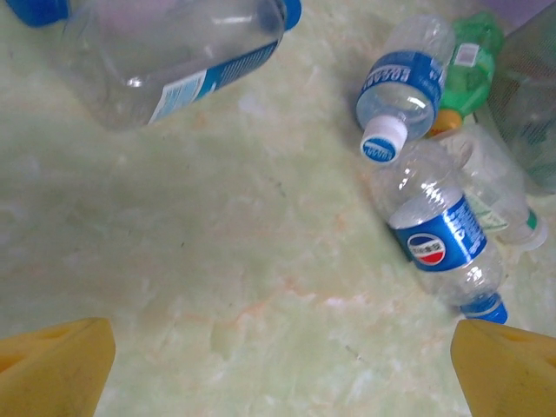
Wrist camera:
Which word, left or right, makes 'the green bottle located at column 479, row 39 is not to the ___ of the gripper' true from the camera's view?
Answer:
left
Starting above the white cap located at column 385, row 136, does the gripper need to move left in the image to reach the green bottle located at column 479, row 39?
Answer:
no
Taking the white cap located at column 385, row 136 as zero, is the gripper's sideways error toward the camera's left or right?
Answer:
left
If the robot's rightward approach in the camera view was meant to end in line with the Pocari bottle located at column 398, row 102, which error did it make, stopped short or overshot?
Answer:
stopped short
